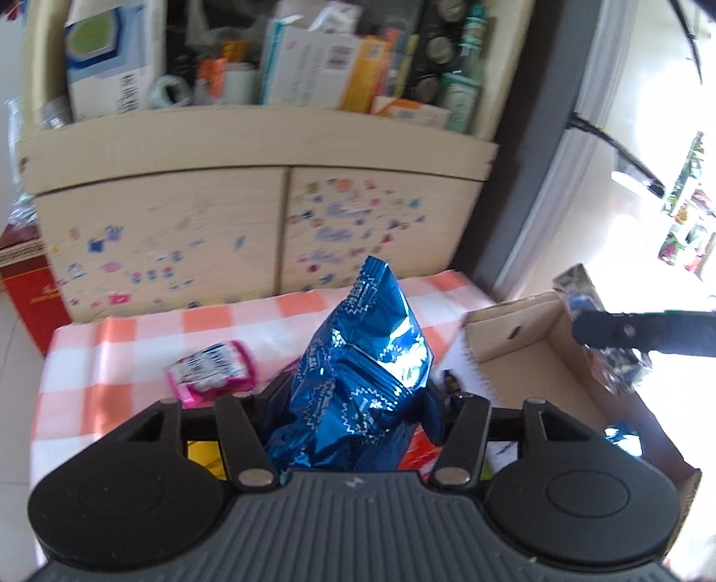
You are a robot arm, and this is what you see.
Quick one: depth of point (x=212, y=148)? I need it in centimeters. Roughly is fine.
25 cm, roughly.

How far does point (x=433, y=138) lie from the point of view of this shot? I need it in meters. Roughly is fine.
Close to 0.33 m.

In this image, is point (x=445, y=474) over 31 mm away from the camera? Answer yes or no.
Yes.

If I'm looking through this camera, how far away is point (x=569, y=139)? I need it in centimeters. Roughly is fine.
Roughly 34 cm.

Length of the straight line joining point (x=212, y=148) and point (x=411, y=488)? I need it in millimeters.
I'd say 289 mm.

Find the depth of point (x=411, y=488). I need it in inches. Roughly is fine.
Around 2 in.

